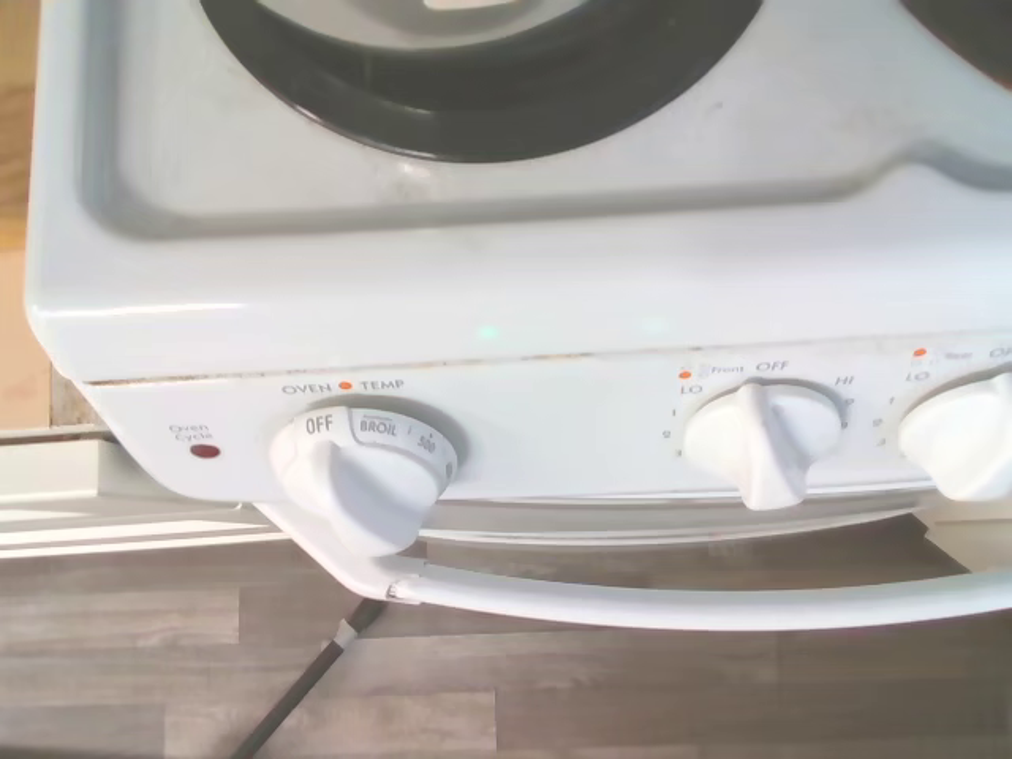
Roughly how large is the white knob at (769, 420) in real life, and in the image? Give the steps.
Physical span: about 3.8 cm
Edges: (733, 481), (791, 386)
Span in the image = sqrt((791 - 733)^2 + (481 - 386)^2) = 111 px
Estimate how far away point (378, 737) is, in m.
1.176
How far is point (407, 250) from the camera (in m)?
0.266
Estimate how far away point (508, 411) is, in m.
0.308
